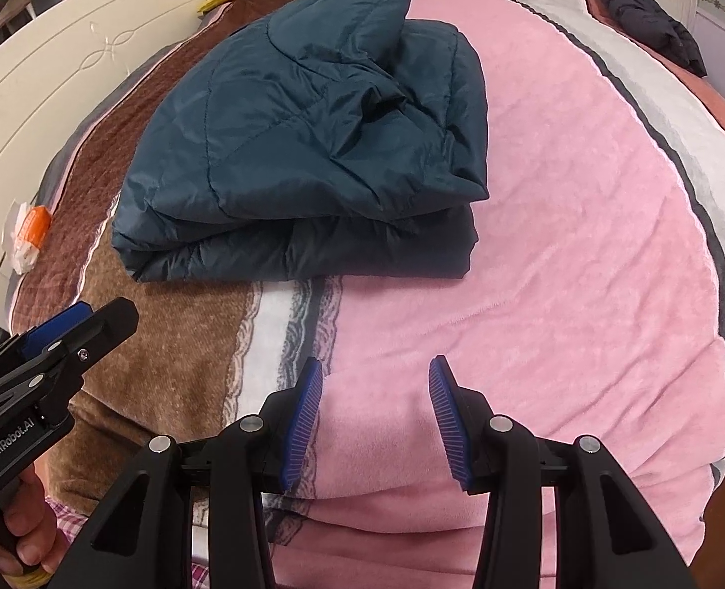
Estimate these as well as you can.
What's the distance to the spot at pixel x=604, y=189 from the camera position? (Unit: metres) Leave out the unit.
0.189
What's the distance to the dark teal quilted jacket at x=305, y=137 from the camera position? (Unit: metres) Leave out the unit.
0.138
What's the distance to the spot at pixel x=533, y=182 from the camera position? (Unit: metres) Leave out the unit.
0.205
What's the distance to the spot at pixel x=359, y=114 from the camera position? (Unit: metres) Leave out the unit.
0.133
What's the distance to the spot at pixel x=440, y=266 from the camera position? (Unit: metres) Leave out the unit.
0.176
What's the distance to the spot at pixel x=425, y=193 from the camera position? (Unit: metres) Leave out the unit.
0.127
